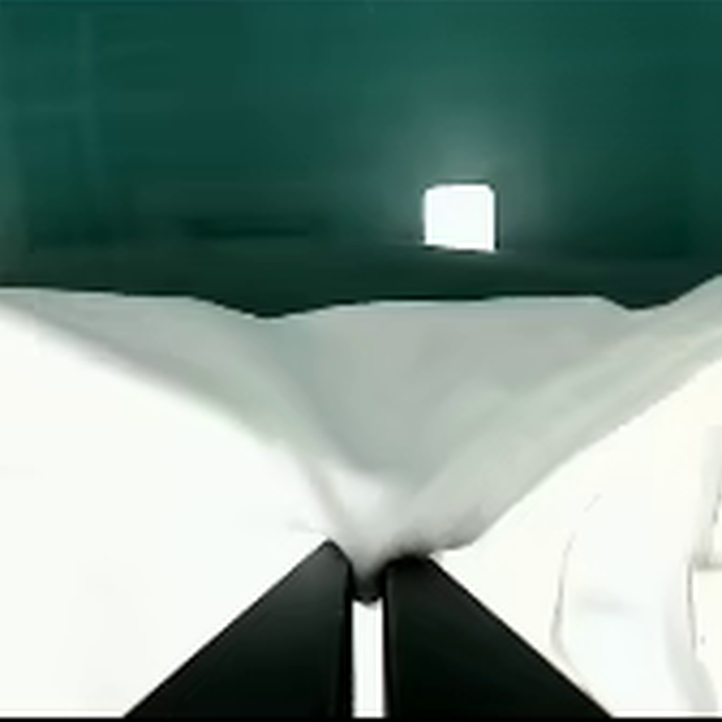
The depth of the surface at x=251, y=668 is 4 inches.
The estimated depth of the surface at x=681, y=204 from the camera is 10 inches.
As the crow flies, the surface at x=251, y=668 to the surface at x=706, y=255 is 8 inches.
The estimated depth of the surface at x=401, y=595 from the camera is 5 inches.
